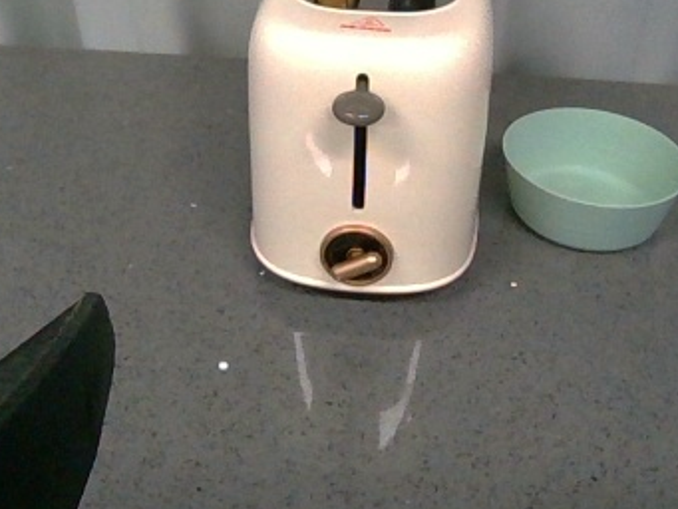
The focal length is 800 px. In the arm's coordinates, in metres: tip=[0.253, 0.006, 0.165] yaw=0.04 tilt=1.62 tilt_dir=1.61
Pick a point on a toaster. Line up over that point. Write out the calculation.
Toaster: at (372, 130)
Spot straight below the gripper: below the image
Offset right in the image ≈ 0.007 m
Offset up in the image ≈ 0.265 m
Image right, in the arm's axes = (cos(yaw), sin(yaw)) = (cos(0.04), sin(0.04)) = (0.999, 0.040)
Image up, in the arm's axes = (-sin(yaw), cos(yaw)) = (-0.040, 0.999)
Move = offset right * image right + offset up * image up = 0.007 * (0.999, 0.040) + 0.265 * (-0.040, 0.999) = (-0.004, 0.265) m
Goal = tip + move = (0.253, 0.006) + (-0.004, 0.265) = (0.249, 0.271) m
Distance to move = sqrt((-0.004)^2 + 0.265^2) = 0.265 m
Lined up before the move (within 0.02 m)? 0.265 >= 0.02, so no
